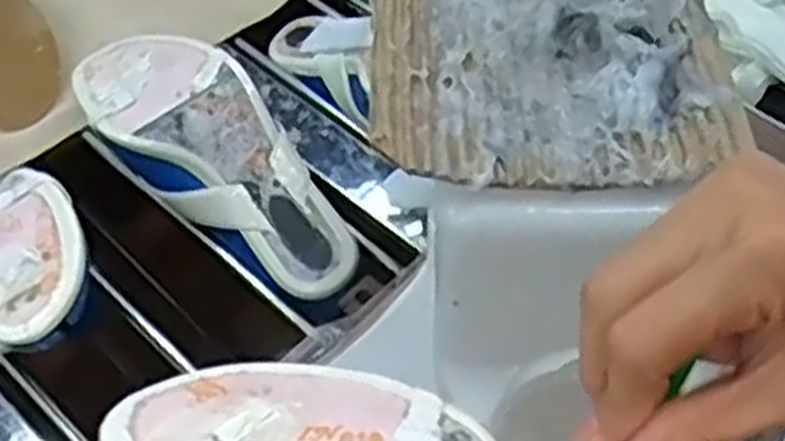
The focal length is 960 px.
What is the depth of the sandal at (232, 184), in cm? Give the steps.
Opposite edges: (105, 45), (346, 283)
Physical size ≈ 21.3 cm
Size in pixels = √((346 − 105)² + (283 − 45)²) = 339 px
Depth = focal length × physical size / size in pixels = 960 × 21.3 / 339 = 60.3 cm
